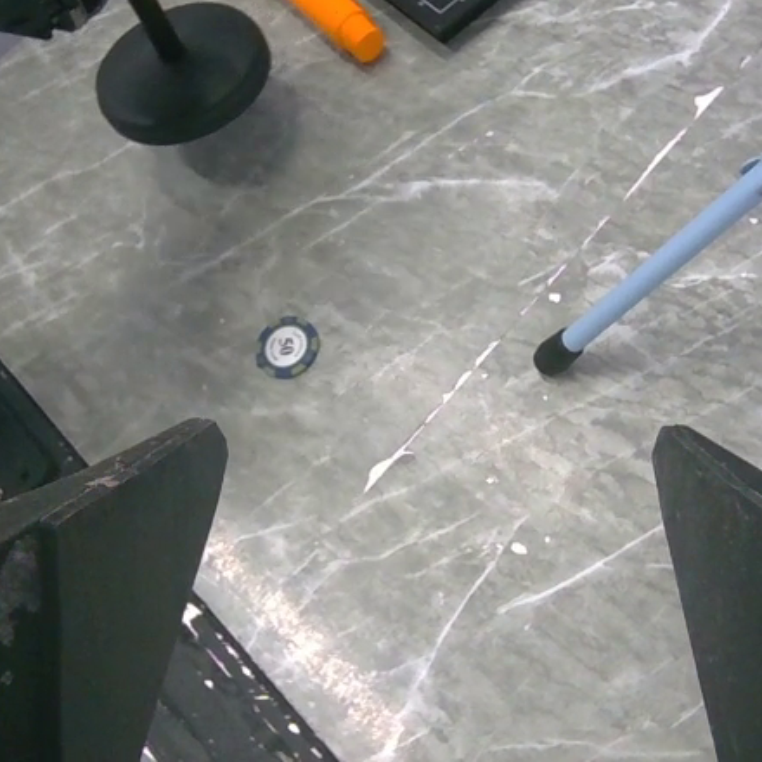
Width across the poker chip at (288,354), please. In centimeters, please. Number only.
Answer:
3.8
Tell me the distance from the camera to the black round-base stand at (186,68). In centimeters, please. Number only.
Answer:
47.7
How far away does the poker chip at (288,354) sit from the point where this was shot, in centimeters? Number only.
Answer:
45.3
